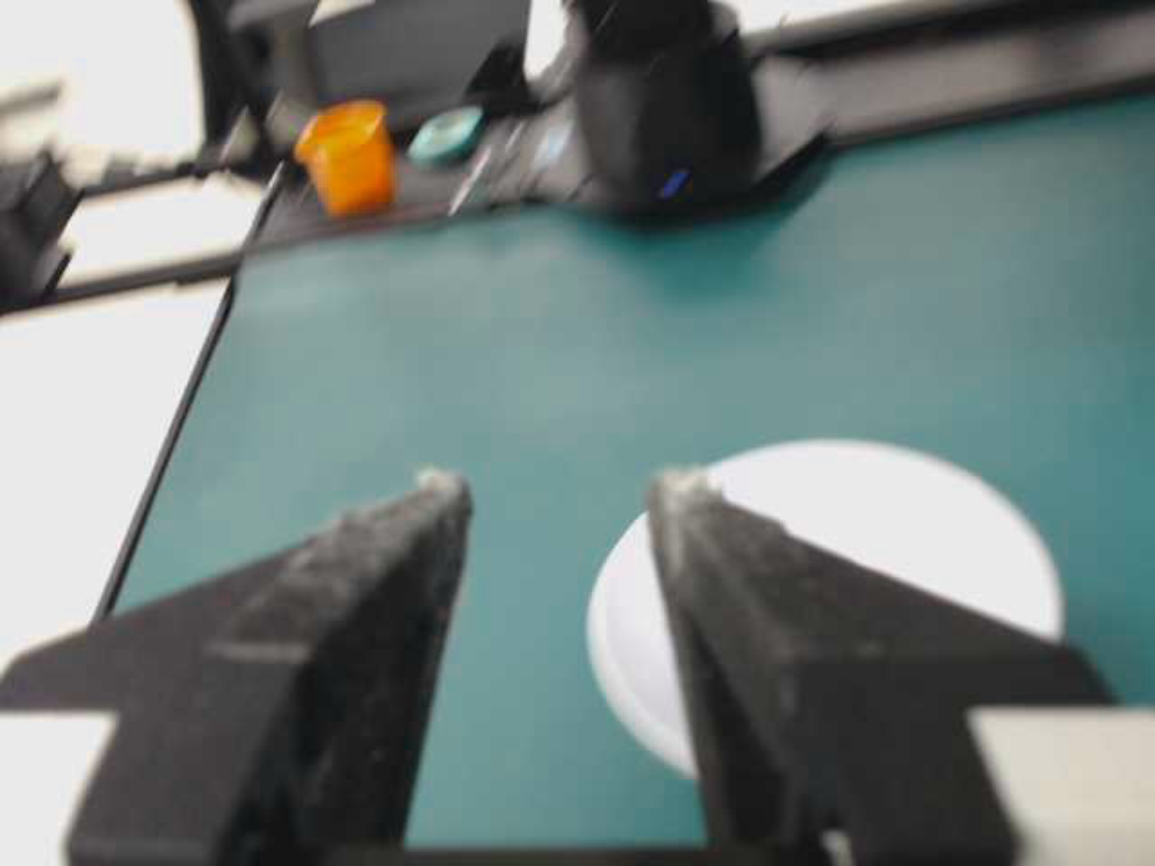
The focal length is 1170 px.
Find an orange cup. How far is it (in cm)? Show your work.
Position in the image: (343, 148)
Edge pixels: (306, 167), (393, 150)
Span in pixels = sqrt((393 - 306)^2 + (167 - 150)^2) = 89 px
True span: about 6.1 cm
Depth = focal length * true span / span in pixels = 1170 * 6.1 / 89 = 80.2 cm
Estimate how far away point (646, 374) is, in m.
0.62
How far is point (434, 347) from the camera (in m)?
0.68
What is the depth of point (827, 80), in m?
0.81
